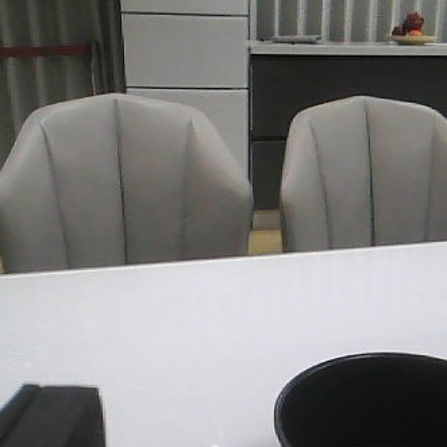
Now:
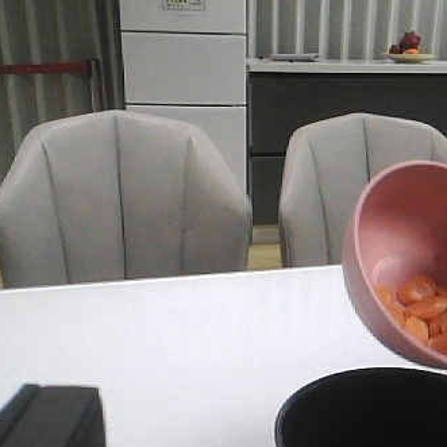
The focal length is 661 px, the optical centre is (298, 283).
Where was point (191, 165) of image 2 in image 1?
[191, 149]
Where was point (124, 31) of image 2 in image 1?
[125, 13]
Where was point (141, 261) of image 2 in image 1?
[141, 246]
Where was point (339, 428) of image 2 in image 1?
[339, 414]
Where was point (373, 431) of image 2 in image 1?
[372, 416]
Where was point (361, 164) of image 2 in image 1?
[362, 147]
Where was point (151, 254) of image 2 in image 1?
[152, 239]
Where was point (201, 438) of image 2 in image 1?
[202, 423]
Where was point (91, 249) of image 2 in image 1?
[92, 234]
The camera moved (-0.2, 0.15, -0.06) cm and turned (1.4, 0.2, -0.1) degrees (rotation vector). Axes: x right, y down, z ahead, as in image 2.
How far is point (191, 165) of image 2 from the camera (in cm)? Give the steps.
In image 1: (191, 149)
Lens distortion: small
Without the rotation = (191, 149) rotated by (-1.4, -0.2, 0.1) degrees = (189, 165)
Parallax in x = 189 - 191 = -2 px, too small to triangulate
Depth by eye ~ 131.9 cm
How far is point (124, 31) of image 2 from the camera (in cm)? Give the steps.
In image 1: (125, 13)
Lens distortion: small
Without the rotation = (125, 13) rotated by (-1.4, -0.2, 0.1) degrees = (125, 31)
Parallax in x = 125 - 124 = 1 px, too small to triangulate
Depth by eye ~ 287.9 cm
